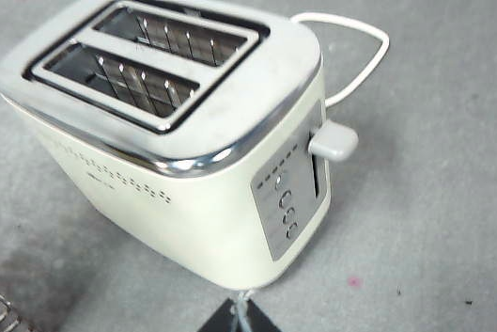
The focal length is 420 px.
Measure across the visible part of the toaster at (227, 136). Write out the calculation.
Physical size ≈ 28.7 cm
Edges: (52, 18), (328, 204)
Size in pixels = √((328 - 52)² + (204 - 18)²) = 333 px
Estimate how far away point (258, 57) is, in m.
0.279
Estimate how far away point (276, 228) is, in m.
0.322
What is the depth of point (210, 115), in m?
0.256
